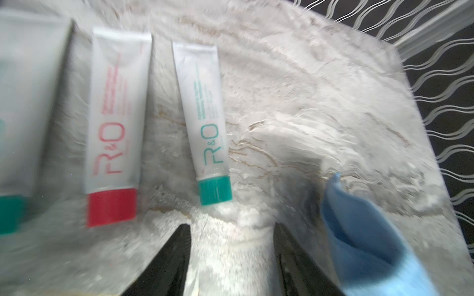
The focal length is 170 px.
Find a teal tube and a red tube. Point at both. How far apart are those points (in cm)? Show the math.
Teal tube: at (202, 115), depth ≈ 15.2 cm
Red tube: at (115, 122), depth ≈ 12.3 cm
Difference in the image plane ≈ 5.9 cm
Depth difference = 15.2 - 12.3 = 2.9 cm
Total distance = sqrt(difference in the image plane^2 + depth difference^2) = sqrt(5.9^2 + 2.9^2) = 6.6 cm
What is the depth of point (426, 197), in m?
0.284
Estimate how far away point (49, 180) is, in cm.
12.0
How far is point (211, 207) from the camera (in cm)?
15.5
